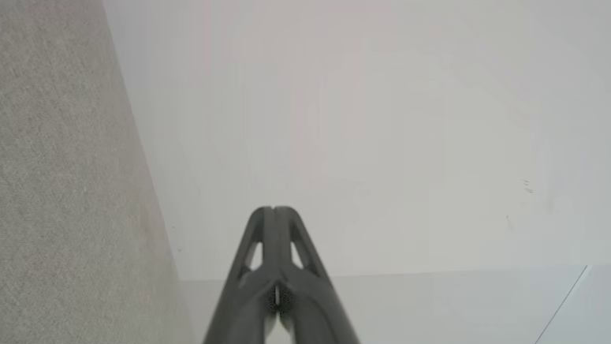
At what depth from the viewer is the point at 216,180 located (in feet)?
2.116

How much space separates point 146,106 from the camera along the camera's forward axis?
56.2cm

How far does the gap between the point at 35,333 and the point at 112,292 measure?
0.099 m

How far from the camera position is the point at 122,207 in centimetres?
34.0

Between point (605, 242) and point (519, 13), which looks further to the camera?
point (605, 242)

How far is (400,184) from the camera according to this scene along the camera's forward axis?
0.661 metres

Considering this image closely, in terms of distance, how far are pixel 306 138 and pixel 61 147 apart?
0.399 metres

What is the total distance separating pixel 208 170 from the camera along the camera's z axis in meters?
0.632

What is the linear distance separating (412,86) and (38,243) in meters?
0.488

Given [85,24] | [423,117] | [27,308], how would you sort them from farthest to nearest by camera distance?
[423,117]
[85,24]
[27,308]

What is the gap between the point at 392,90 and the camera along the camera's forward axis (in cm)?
56.0

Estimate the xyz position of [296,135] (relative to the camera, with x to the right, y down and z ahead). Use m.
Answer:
(-0.018, -0.058, 0.601)

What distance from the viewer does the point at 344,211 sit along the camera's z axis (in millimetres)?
694

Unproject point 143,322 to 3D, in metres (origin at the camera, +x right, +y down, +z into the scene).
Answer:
(-0.164, 0.151, 0.379)

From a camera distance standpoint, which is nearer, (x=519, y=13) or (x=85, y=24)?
(x=85, y=24)

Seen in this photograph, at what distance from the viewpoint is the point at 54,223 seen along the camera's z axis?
0.751 ft

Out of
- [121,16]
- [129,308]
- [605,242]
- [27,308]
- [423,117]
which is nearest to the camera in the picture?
[27,308]

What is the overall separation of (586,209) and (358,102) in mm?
459

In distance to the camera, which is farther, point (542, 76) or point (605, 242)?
point (605, 242)

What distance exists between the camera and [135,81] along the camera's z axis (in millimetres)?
540

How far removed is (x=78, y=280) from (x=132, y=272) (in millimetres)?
104

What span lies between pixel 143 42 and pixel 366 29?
303 millimetres

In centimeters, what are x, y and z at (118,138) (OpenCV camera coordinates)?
(-17.4, -3.1, 34.1)
